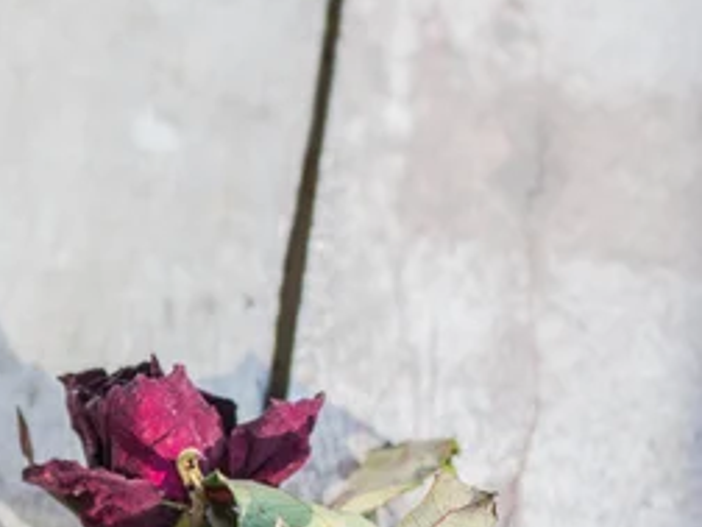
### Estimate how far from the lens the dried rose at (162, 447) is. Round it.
43 cm

